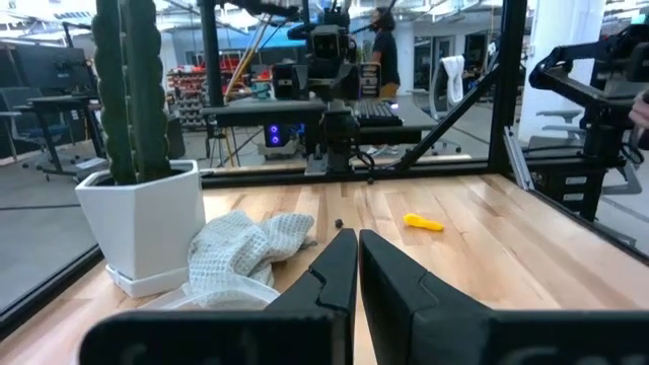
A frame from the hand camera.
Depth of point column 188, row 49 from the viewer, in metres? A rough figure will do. 4.3
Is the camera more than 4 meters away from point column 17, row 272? no
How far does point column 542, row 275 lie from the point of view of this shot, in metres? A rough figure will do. 0.4
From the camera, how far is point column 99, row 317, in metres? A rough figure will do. 0.4
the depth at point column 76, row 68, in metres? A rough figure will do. 3.5
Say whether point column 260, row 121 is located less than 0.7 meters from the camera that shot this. no
